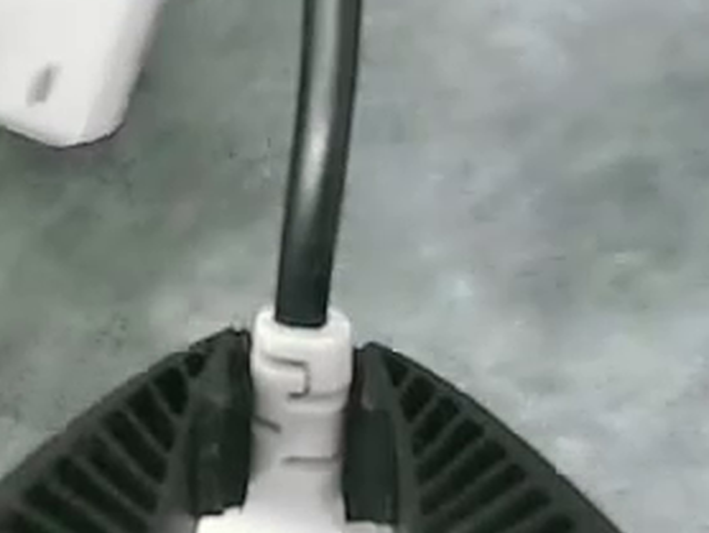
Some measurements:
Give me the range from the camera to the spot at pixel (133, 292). Its depth is about 21.8 centimeters.
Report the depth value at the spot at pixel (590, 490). 21.1 centimeters from the camera.
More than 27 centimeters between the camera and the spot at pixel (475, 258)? no
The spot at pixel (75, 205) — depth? 21.7 centimeters.
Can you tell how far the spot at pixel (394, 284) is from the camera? Somewhere near 21.1 centimeters.
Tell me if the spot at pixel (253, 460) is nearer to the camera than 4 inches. no
